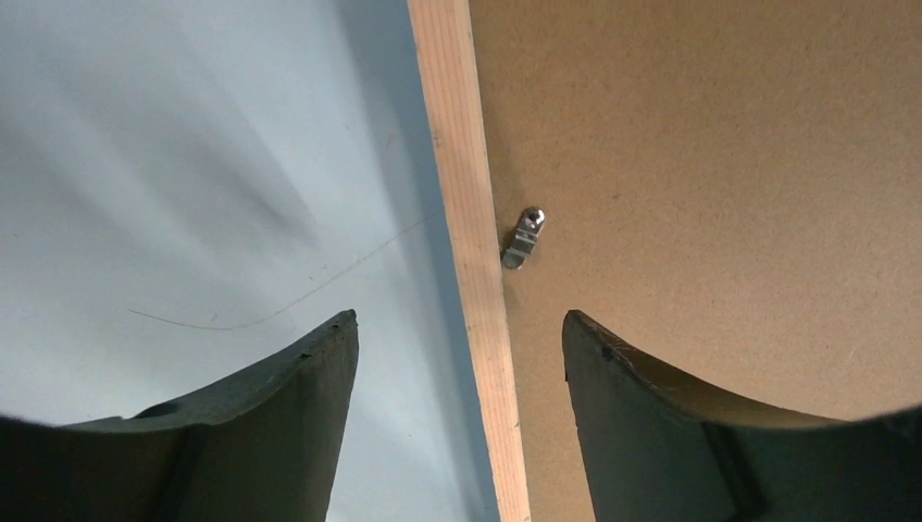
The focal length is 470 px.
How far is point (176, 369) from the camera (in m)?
0.19
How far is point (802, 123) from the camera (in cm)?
14.0
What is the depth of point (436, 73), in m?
0.12
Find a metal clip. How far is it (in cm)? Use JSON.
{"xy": [523, 244], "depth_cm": 15.6}
